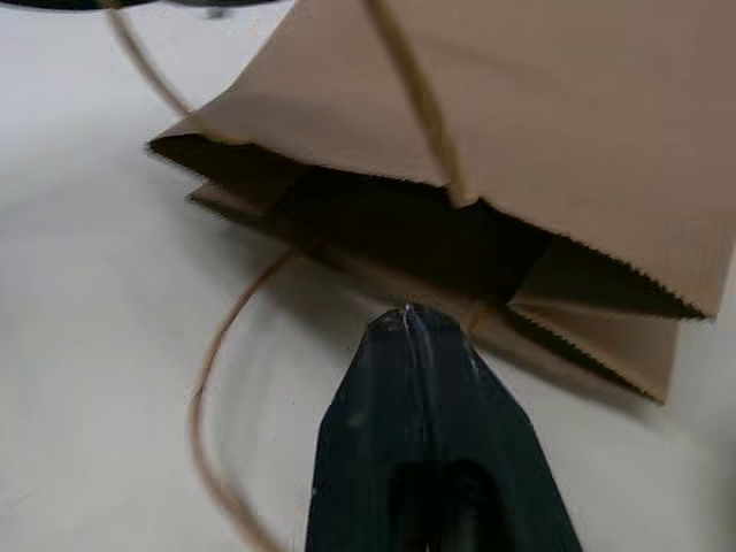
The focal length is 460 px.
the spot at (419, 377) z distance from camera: 6.7 centimeters
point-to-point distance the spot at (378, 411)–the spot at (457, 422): 1.1 centimeters
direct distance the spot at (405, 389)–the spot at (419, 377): 0.3 centimeters
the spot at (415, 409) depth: 6.3 centimeters
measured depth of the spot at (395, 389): 6.6 centimeters
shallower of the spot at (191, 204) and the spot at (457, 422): The spot at (457, 422)
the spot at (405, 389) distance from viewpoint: 6.6 centimeters
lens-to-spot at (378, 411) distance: 6.3 centimeters
